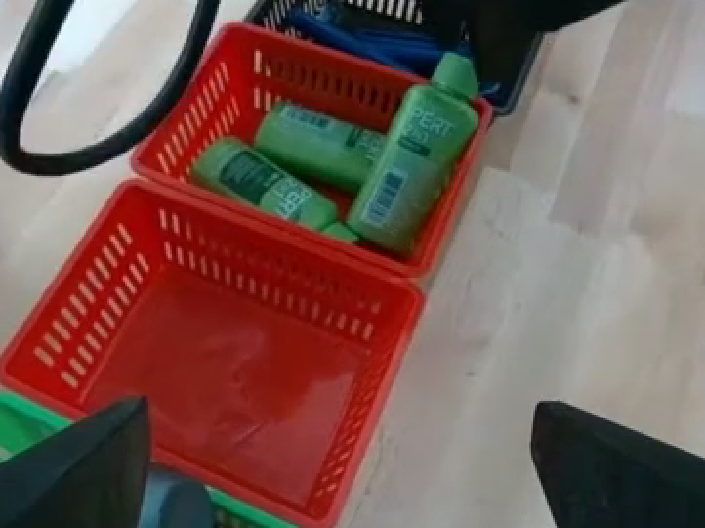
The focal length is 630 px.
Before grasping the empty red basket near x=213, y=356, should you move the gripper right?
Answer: Nope
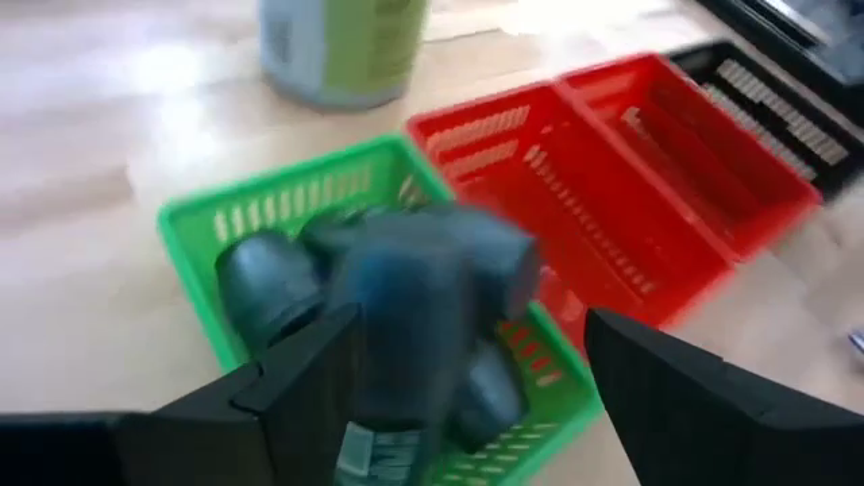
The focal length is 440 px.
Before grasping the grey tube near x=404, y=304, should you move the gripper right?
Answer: Nope
